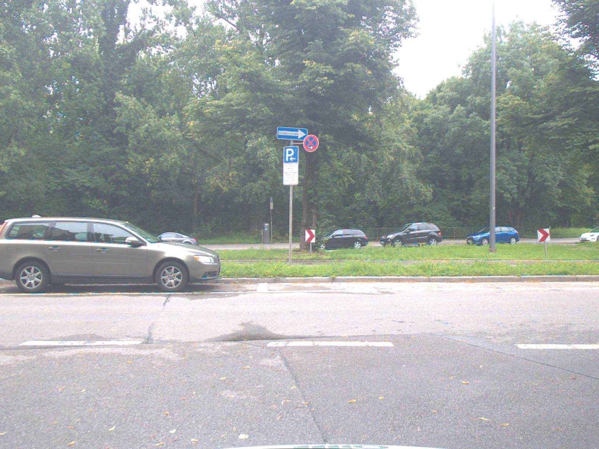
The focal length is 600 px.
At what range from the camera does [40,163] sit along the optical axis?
4901 centimetres

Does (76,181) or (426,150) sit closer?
(76,181)

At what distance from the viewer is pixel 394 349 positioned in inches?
287

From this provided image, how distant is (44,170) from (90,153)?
10.9 metres

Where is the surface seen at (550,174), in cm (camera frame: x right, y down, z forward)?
(2166, -411, 5167)

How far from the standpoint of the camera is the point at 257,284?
1461cm

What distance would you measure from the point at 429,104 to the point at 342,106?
3857 cm

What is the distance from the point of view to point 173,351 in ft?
23.5

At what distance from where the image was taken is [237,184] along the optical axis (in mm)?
46239

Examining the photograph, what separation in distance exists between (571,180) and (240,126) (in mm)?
41551

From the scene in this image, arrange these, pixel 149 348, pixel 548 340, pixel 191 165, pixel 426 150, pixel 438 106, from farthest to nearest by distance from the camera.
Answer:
1. pixel 438 106
2. pixel 426 150
3. pixel 191 165
4. pixel 548 340
5. pixel 149 348

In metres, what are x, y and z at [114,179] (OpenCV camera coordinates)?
(-14.94, -3.46, 49.09)

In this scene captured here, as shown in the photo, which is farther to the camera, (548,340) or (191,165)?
(191,165)

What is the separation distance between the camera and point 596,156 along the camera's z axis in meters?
30.4

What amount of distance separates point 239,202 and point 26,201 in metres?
15.8

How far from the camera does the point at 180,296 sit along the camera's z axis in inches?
499

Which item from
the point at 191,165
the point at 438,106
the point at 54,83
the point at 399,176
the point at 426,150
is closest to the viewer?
the point at 54,83

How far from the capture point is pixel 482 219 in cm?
5758

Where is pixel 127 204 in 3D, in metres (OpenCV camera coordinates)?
(-14.43, -1.58, 50.83)

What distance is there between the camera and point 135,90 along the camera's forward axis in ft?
190

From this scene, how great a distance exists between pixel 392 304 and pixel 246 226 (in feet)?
168

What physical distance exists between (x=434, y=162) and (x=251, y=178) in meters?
17.3
